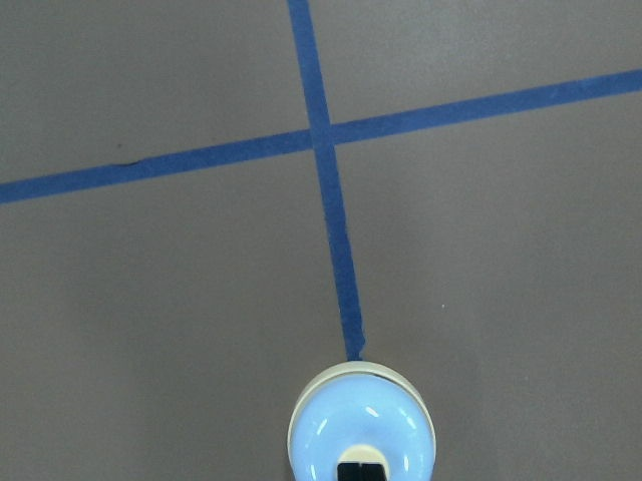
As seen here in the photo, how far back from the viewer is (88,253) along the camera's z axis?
22.8 centimetres

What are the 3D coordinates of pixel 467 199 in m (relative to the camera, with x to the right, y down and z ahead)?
(0.069, -0.018, 0.217)

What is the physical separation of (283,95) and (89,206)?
0.362 ft

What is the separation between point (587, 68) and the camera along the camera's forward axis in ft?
0.710

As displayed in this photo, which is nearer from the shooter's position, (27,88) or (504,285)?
(504,285)

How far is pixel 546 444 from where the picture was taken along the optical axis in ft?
0.686

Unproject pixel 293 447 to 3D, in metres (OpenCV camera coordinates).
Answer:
(-0.011, 0.086, 0.191)

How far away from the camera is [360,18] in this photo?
22.4 cm

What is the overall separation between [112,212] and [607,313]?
0.783 feet

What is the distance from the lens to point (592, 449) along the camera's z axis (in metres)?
0.208

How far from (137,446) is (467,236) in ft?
0.610

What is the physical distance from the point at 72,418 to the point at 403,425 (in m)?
0.159

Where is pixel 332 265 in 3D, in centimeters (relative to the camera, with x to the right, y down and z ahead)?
(0.5, 1.3, 22.0)

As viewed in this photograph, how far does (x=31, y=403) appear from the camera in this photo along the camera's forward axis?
0.226 m

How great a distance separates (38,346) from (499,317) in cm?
22.2

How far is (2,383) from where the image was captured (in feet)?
0.746

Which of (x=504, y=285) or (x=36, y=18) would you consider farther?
(x=36, y=18)

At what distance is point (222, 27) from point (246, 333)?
5.90 inches

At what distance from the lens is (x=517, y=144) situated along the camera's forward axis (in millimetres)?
217

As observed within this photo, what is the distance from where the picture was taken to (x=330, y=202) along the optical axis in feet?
0.725
